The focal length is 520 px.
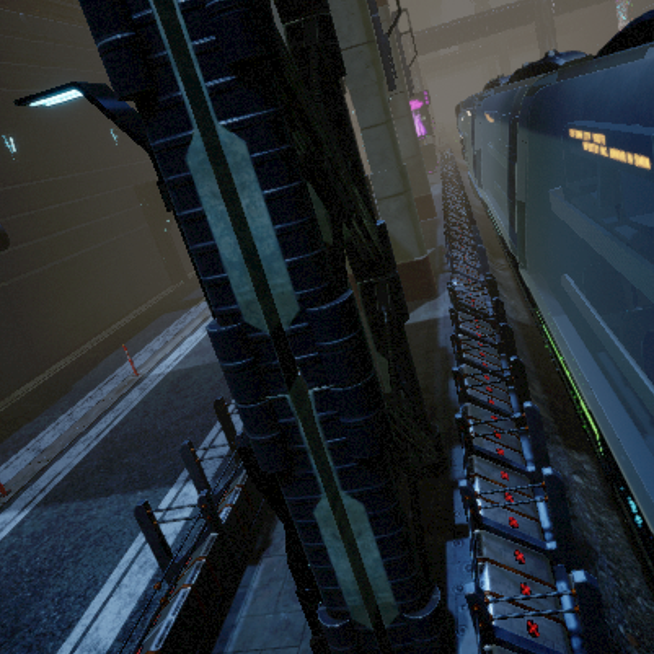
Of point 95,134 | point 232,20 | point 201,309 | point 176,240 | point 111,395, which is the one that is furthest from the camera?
point 176,240

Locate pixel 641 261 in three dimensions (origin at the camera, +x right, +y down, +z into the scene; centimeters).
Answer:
(211, -44, 326)

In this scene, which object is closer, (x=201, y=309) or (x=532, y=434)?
(x=532, y=434)

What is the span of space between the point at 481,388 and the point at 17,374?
50.4 ft

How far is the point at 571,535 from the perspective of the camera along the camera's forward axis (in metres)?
5.18

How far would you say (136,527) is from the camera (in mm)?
8679

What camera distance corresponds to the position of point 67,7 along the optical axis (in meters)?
23.1

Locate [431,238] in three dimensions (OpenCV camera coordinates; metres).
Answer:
(4.21, -3.55, 20.11)

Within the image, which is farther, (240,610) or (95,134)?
(95,134)

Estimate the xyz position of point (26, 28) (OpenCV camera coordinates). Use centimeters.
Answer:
(-1116, -1132, 2002)

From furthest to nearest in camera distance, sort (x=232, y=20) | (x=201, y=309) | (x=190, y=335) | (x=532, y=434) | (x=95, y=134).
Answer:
(x=95, y=134), (x=201, y=309), (x=190, y=335), (x=532, y=434), (x=232, y=20)

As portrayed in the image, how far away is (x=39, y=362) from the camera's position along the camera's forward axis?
60.7 feet

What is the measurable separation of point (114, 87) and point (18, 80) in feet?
64.8

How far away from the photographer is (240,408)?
429 centimetres

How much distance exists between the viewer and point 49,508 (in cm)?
1007

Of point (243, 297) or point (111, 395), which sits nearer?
point (243, 297)

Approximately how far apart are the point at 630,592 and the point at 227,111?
6.38 m

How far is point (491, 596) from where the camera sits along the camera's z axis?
4676 mm

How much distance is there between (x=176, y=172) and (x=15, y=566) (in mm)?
7803

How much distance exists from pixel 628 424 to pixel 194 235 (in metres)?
3.64

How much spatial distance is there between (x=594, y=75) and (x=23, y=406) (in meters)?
16.0

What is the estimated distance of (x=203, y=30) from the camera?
3217 millimetres

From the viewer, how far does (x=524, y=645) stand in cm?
427
